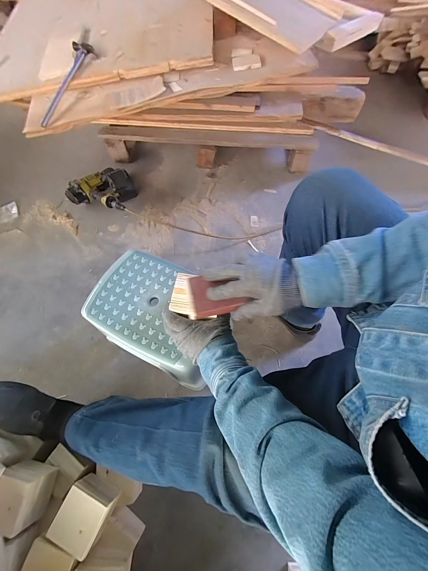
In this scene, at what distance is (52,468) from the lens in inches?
22.31

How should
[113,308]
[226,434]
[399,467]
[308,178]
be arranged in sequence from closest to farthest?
[399,467]
[226,434]
[308,178]
[113,308]

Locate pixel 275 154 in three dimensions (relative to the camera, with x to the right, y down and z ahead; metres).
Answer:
(0.300, -0.637, 1.096)

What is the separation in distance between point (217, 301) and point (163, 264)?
24.0 cm

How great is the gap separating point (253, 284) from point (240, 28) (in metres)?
1.01

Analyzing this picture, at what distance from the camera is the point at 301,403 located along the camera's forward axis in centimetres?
37.8

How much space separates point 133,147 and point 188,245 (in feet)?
2.12

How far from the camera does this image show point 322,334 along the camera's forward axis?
2.552 ft

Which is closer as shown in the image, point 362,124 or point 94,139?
point 94,139

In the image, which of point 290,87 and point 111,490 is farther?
point 290,87

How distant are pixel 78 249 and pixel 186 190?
0.55 meters

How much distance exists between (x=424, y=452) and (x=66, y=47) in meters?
1.47

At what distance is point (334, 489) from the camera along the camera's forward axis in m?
0.20

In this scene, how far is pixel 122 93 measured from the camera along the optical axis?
0.77 meters

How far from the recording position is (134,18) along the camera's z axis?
2.680 feet

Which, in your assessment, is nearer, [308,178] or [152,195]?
[308,178]

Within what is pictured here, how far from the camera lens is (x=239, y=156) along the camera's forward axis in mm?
1124

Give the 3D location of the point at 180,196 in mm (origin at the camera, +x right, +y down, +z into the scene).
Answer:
(-160, -424, 1079)

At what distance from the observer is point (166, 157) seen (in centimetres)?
116.5

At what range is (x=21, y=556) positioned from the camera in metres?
0.48

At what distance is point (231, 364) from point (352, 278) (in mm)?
222

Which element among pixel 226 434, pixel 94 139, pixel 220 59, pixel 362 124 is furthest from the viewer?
pixel 362 124

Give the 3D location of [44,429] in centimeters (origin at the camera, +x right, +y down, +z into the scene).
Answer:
(-43.8, 37.2, 58.5)
